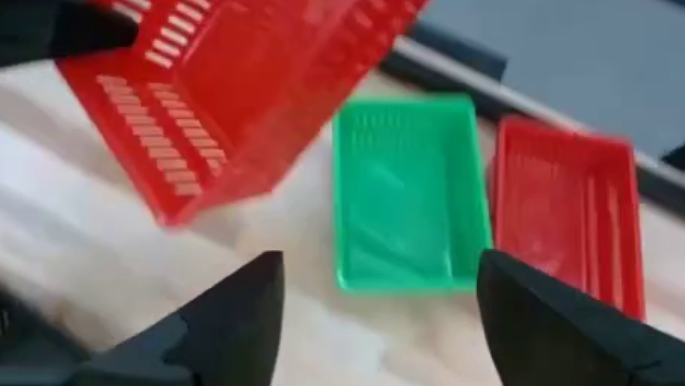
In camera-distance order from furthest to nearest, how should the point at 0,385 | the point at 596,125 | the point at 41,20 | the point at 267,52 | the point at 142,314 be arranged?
the point at 596,125 > the point at 142,314 > the point at 267,52 > the point at 41,20 > the point at 0,385

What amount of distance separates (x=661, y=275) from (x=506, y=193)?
18.1 cm

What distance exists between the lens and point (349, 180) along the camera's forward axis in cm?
45.8

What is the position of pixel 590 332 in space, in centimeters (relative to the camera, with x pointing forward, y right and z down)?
(6.8, 3.5, 1.9)

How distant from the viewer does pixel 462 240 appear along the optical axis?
41.3cm

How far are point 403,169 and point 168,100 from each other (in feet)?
0.835

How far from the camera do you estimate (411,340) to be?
414 mm

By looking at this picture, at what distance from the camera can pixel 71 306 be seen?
1.247ft

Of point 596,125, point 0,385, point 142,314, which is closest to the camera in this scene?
point 0,385

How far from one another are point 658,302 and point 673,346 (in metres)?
0.478

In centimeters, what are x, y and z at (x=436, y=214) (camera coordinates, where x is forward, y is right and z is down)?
(44.3, 8.5, 2.0)

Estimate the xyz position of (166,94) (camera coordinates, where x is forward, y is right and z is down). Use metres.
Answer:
(0.256, -0.093, -0.052)

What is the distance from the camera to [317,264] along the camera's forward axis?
42.6cm

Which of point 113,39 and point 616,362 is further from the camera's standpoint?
point 113,39

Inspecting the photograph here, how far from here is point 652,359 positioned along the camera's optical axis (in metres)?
0.061

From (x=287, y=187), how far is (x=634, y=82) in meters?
1.453

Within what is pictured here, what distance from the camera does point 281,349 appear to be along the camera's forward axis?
0.394 meters

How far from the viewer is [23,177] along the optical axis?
0.414m

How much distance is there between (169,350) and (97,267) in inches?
14.90

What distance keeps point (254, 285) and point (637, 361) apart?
5.8cm

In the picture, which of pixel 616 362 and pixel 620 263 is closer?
pixel 616 362

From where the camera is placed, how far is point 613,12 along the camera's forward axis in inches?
63.41

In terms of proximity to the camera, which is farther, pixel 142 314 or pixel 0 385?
pixel 142 314
